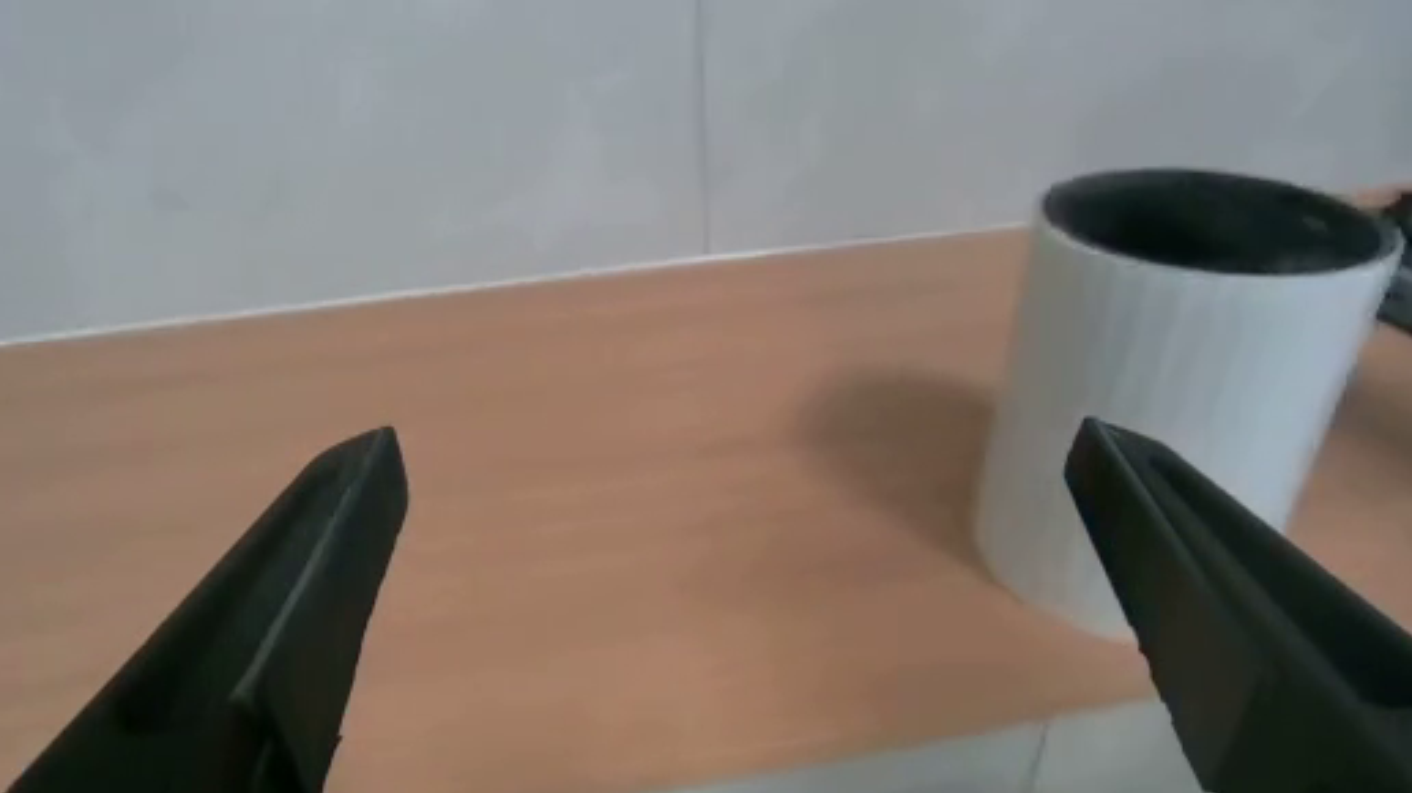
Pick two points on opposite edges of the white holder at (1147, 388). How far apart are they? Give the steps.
Actual size ~ 14.5 cm
Endpoints: (1012, 334), (1315, 455)
Size in the image = sqrt((1315 - 1012)**2 + (455 - 334)**2) = 326 px
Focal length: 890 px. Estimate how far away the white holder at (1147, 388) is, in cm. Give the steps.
Depth = focal length * actual size / size in the image = 890 * 14.5 / 326 = 39.6 cm
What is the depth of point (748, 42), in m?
0.786
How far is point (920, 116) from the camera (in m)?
0.859
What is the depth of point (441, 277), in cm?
85.1
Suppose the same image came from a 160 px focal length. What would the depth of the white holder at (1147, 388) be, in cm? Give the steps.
Depth = focal length * actual size / size in the image = 160 * 14.5 / 326 = 7.1 cm
